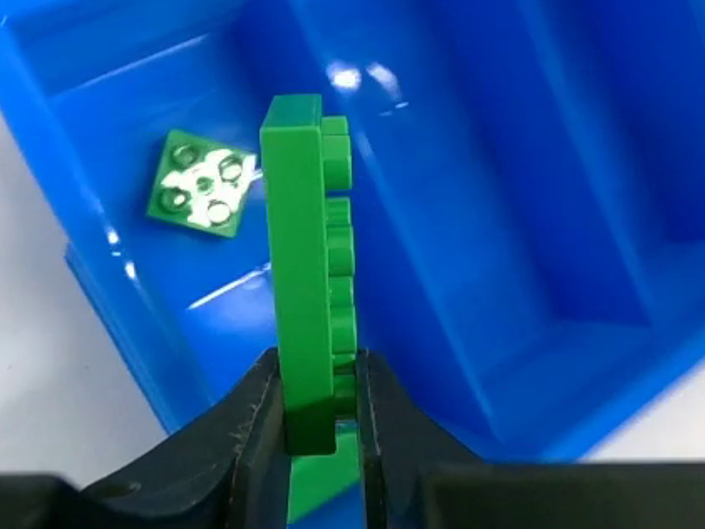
<question>After mirroring the image top-to-bottom, on which side of the gripper, right or left, would the small green lego @ (x=201, y=183) sit? Return JSON.</question>
<answer>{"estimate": "left"}</answer>
<question>A list sorted from nearest to farthest from the camera puts the flat green lego @ (x=310, y=283) before the small green lego @ (x=201, y=183). Is that order correct or wrong? Return JSON.</question>
<answer>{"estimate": "correct"}</answer>
<question>Starting at the camera, which would the arm touch after the longer straight move, the small green lego @ (x=201, y=183) or the flat green lego @ (x=310, y=283)? Return JSON.</question>
<answer>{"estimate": "the small green lego"}</answer>
<question>Suppose the picture is mirrored left-to-right. Is the small green lego @ (x=201, y=183) then to the left or right of the flat green lego @ (x=310, y=283)? Return JSON.</question>
<answer>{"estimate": "right"}</answer>
<question>In standard image coordinates, where y grows downward, which of the flat green lego @ (x=310, y=283) or the small green lego @ (x=201, y=183) has the smaller y value? Return JSON.</question>
<answer>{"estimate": "the small green lego"}</answer>
